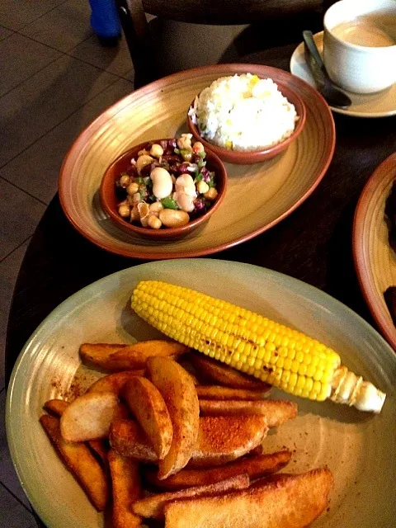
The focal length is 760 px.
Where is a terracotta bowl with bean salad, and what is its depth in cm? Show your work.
Position in the image: (164, 188)
Endpoints: (101, 203), (225, 172)
Size in the image = √((225 − 101)² + (203 − 172)²) = 128 px
Physical size ≈ 11.1 cm
Depth = focal length × physical size ÷ size in the image = 760 × 11.1 ÷ 128 = 65.9 cm
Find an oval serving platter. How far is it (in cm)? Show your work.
Position in the image: (244, 186)
Endpoints: (58, 183), (333, 148)
Size in the image = √((333 − 58)² + (183 − 148)²) = 277 px
Physical size ≈ 25.8 cm
Depth = focal length × physical size ÷ size in the image = 760 × 25.8 ÷ 277 = 70.8 cm
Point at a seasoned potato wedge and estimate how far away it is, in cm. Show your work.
Position in the image: (207, 444)
Endpoints: (110, 442), (265, 436)
Size in the image = √((265 − 110)² + (442 − 436)²) = 155 px
Physical size ≈ 9.9 cm
Depth = focal length × physical size ÷ size in the image = 760 × 9.9 ÷ 155 = 48.5 cm
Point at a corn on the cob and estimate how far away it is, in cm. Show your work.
Position in the image: (252, 345)
Endpoints: (134, 293), (381, 402)
Size in the image = √((381 − 134)² + (402 − 293)²) = 270 px
Physical size ≈ 18.8 cm
Depth = focal length × physical size ÷ size in the image = 760 × 18.8 ÷ 270 = 52.9 cm
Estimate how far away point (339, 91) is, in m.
0.740
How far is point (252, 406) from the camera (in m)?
0.505
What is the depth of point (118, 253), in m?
0.617
